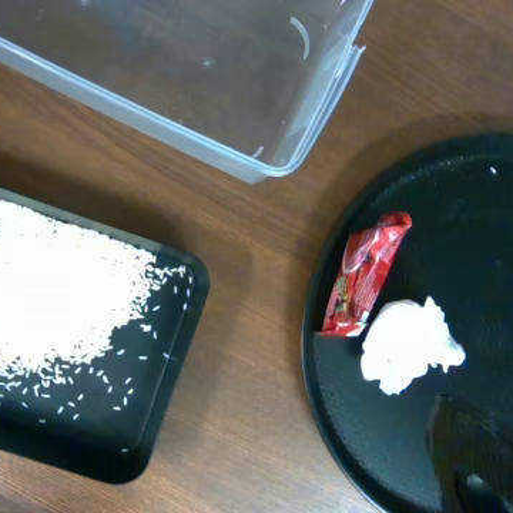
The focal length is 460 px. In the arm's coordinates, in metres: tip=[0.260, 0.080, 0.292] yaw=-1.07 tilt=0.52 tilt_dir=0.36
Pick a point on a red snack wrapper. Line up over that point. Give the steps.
Red snack wrapper: at (372, 244)
Where the gripper would land: (179, 316)
Offset right in the image ≈ 0.152 m
Offset up in the image ≈ 0.059 m
Image right, in the arm's axes = (cos(yaw), sin(yaw)) = (cos(-1.07), sin(-1.07)) = (0.480, -0.877)
Image up, in the arm's axes = (-sin(yaw), cos(yaw)) = (0.877, 0.480)
Move = offset right × image right + offset up × image up = 0.152 × (0.480, -0.877) + 0.059 × (0.877, 0.480) = (0.125, -0.105) m
Target = tip + move = (0.260, 0.080) + (0.125, -0.105) = (0.385, -0.025) m
Length of the move = √(0.125² + (-0.105)²) = 0.163 m
Lined up already (within 0.02 m)? 0.163 ≥ 0.02, so no
